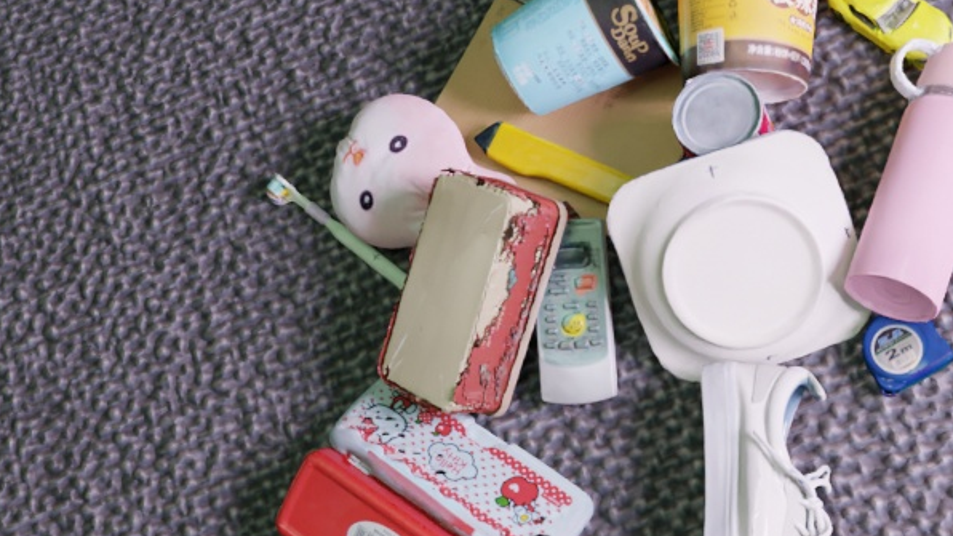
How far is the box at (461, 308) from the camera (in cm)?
106.1
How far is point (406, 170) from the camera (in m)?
1.121
